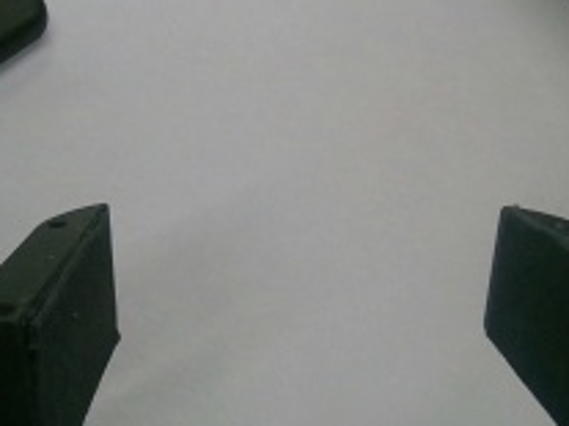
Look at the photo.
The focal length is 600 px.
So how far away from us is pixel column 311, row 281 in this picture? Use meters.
0.189

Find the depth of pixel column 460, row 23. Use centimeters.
29.8

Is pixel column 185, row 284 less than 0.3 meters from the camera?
Yes.

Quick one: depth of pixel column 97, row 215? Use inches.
3.8

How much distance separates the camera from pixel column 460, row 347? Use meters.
0.199

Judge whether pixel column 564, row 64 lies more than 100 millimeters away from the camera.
Yes.

